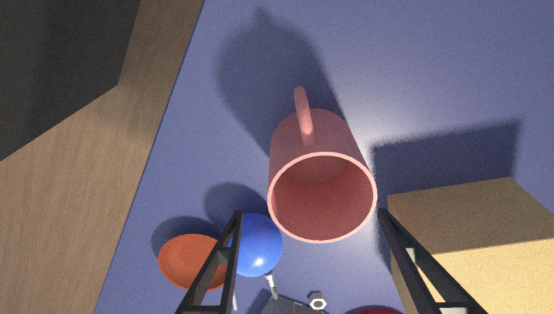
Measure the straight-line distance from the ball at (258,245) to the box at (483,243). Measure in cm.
Best guess: 20.2 centimetres.

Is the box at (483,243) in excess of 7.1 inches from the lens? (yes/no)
Yes.

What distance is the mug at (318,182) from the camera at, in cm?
Roughly 37.4 centimetres.

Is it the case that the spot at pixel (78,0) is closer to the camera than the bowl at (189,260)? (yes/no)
No.

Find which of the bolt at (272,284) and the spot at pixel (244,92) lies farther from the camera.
the bolt at (272,284)

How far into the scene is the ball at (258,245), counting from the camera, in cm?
About 34.5 centimetres.

